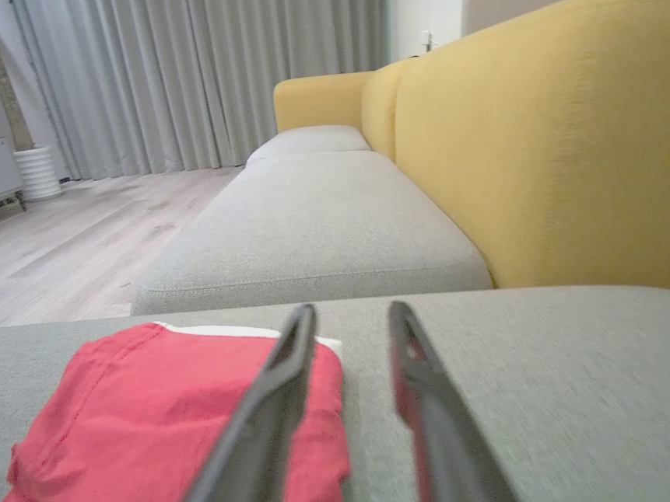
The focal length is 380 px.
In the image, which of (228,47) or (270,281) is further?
(228,47)

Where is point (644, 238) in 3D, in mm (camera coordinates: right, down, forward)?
(404, -16, 484)

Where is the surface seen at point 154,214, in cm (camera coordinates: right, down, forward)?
(-105.7, -21.2, 231.4)

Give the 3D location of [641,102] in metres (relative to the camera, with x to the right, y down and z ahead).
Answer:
(0.347, -0.169, 0.430)

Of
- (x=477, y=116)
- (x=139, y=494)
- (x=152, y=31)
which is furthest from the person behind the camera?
(x=152, y=31)

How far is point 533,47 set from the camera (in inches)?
20.62

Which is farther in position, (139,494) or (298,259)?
(298,259)

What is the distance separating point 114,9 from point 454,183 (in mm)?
3597

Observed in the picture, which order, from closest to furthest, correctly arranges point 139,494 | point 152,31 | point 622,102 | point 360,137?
point 139,494
point 622,102
point 360,137
point 152,31

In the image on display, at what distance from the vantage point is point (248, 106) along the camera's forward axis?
351.7 centimetres

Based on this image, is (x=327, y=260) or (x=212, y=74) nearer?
(x=327, y=260)

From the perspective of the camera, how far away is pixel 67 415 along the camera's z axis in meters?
0.19

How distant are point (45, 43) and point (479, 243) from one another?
159.26 inches

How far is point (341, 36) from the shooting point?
3.37 meters

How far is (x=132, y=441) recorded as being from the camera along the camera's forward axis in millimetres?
179

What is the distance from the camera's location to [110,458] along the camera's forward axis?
17.2 cm

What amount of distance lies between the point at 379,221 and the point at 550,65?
0.33 m

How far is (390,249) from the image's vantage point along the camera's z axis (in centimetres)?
58.9

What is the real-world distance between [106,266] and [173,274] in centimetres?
122.8

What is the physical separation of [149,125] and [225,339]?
149.76 inches

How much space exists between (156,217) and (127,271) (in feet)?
2.63

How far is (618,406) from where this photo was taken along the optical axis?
230mm

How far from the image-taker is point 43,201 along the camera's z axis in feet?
9.51
